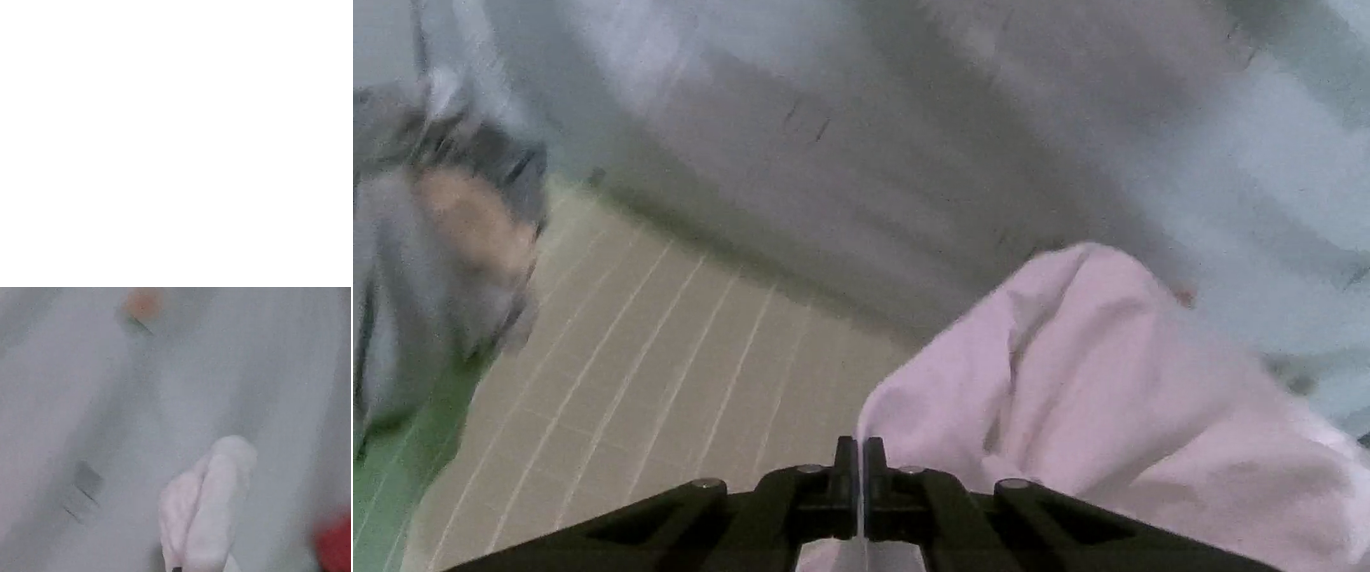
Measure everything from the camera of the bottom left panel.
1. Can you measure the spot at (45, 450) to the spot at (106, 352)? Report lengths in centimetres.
about 11.4 cm
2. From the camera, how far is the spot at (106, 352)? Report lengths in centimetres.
about 33.5 cm
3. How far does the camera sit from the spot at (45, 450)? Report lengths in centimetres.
about 30.9 cm
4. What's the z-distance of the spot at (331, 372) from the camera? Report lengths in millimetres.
about 434 mm
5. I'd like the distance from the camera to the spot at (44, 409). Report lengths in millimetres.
about 310 mm
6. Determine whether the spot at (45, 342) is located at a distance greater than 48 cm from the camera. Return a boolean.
false
